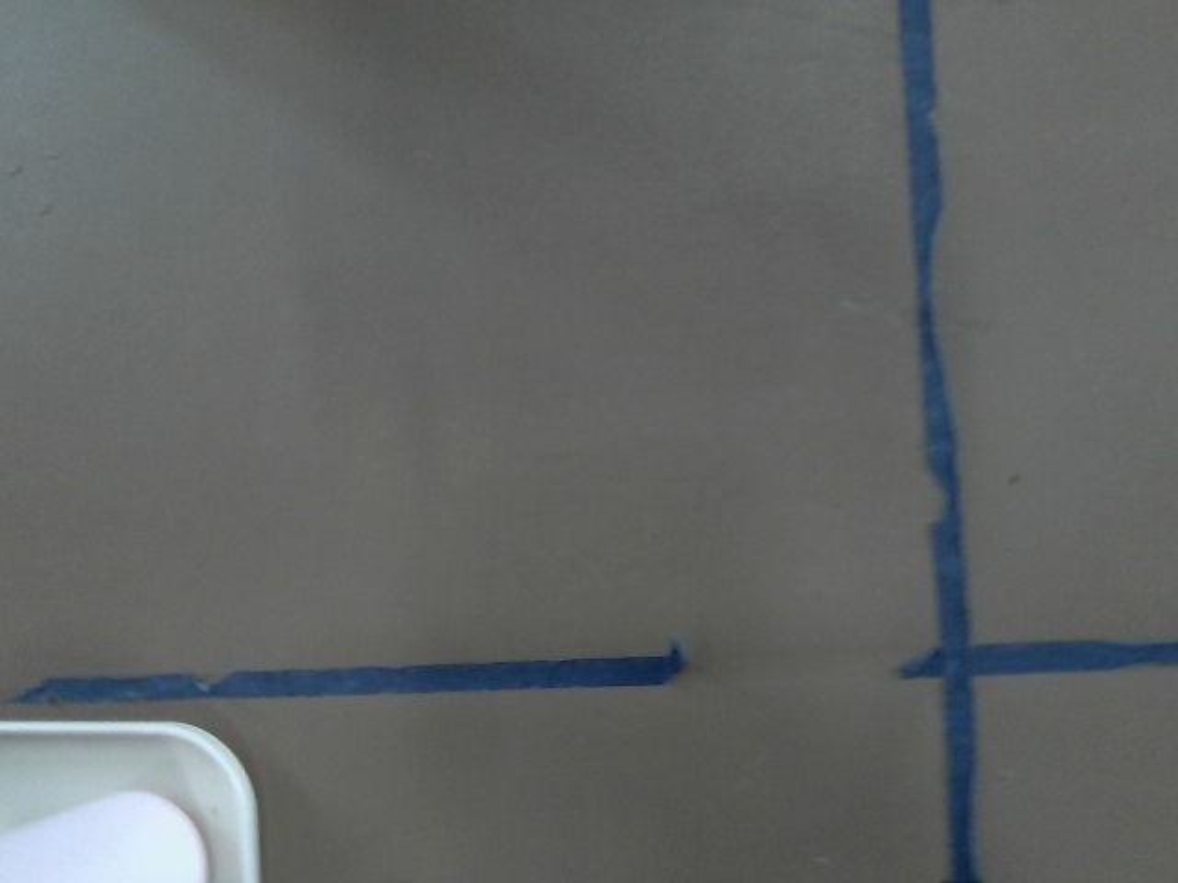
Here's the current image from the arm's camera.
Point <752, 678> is 0.000 meters above the tabletop.
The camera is 0.297 meters above the tabletop.
